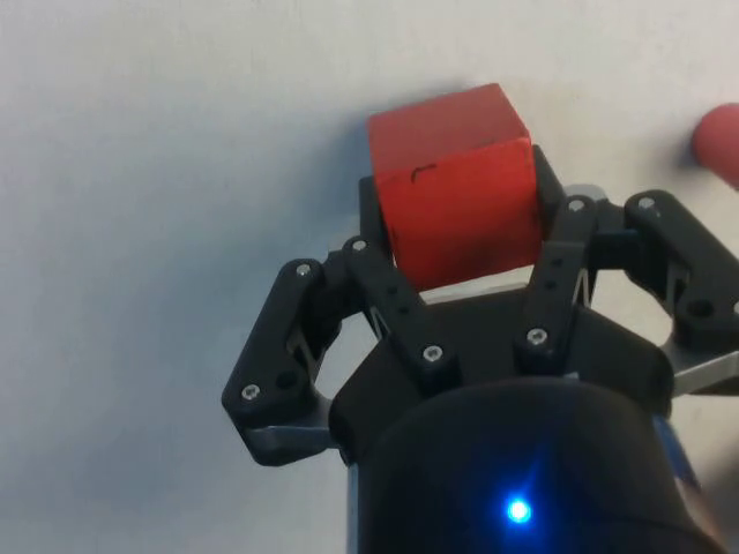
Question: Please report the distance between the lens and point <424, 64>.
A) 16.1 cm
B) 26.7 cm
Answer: B

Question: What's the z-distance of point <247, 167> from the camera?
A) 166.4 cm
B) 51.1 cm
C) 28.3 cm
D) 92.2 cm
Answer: C

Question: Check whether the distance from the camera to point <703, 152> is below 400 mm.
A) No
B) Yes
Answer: B

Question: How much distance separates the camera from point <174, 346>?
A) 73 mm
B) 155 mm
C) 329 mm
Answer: C

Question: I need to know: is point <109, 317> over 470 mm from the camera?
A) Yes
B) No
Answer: B

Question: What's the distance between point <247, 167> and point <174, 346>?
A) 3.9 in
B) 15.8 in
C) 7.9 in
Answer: A

